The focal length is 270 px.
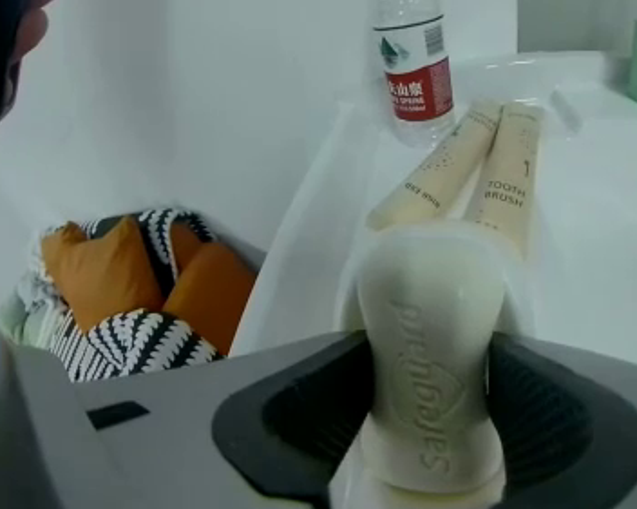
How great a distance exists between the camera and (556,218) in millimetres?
164

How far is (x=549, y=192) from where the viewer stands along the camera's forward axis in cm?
17.4

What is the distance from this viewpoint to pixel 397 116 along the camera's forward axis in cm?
25.1

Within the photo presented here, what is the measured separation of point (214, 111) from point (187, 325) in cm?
48.0

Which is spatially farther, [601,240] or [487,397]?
[601,240]

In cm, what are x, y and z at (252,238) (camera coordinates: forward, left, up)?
(74.7, 17.1, 3.9)

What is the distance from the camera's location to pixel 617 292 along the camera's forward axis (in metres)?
0.119

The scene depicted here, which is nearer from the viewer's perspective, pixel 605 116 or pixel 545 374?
pixel 545 374

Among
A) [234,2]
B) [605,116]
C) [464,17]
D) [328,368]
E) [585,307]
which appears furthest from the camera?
[234,2]

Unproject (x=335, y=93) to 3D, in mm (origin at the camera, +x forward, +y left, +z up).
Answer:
(368, -12, 235)

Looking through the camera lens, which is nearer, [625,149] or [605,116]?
[625,149]

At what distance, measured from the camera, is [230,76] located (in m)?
0.403

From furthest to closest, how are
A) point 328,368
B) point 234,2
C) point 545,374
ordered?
point 234,2 > point 328,368 > point 545,374

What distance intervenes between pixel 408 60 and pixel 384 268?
0.647 feet

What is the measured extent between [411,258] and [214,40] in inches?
18.22

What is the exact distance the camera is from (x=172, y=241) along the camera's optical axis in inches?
27.92

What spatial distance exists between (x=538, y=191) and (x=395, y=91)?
166 millimetres

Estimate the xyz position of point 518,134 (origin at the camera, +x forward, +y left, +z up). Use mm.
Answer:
(195, -185, 112)

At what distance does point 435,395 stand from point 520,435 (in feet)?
0.110

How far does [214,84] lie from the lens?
0.423 metres

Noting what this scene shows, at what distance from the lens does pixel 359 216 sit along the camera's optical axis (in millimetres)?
266

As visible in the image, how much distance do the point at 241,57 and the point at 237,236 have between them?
467mm

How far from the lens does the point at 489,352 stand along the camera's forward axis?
0.090 metres
